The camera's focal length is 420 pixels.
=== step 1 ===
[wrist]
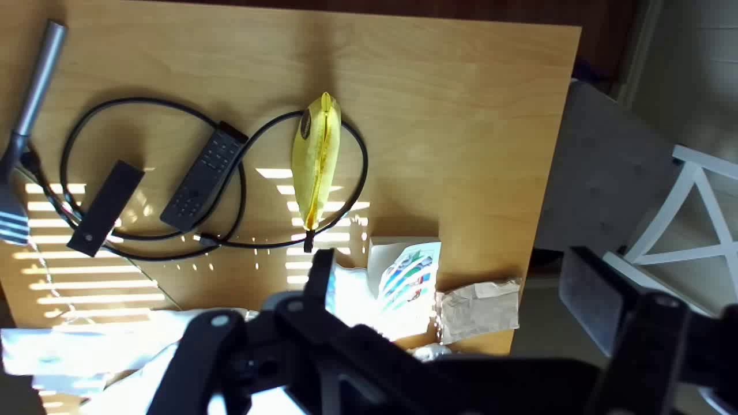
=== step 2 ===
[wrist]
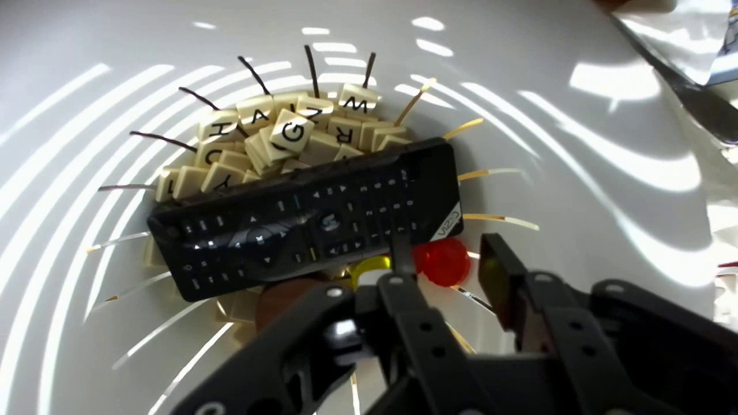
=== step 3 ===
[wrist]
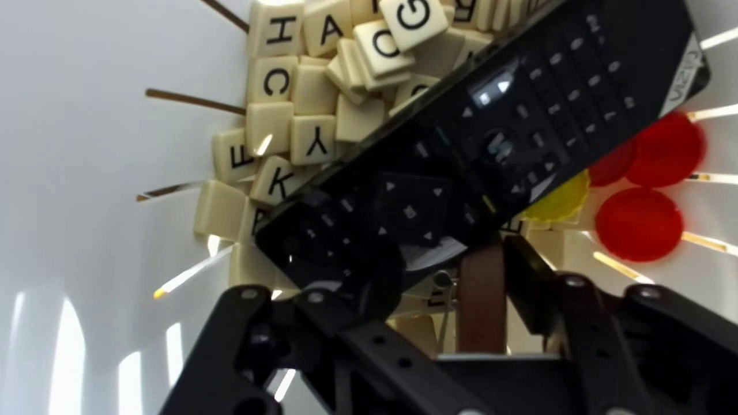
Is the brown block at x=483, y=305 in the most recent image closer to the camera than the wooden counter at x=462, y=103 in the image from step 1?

yes

